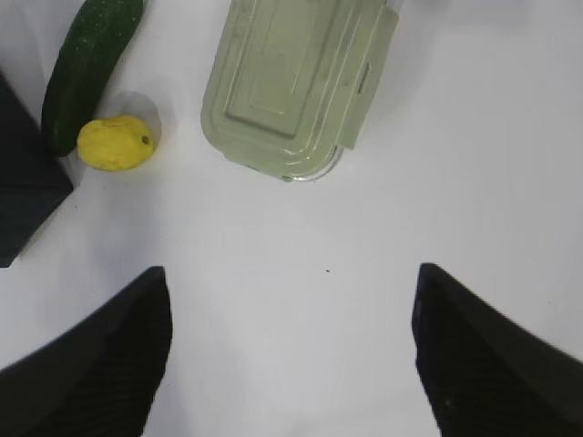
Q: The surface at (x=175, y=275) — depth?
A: About 383 millimetres.
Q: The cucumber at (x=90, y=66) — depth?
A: About 380 millimetres.
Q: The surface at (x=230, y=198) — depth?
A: About 359 millimetres.
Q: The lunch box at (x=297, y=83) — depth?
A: About 269 millimetres.
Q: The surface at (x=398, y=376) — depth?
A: About 306 millimetres.
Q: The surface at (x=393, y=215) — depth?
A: About 305 millimetres.
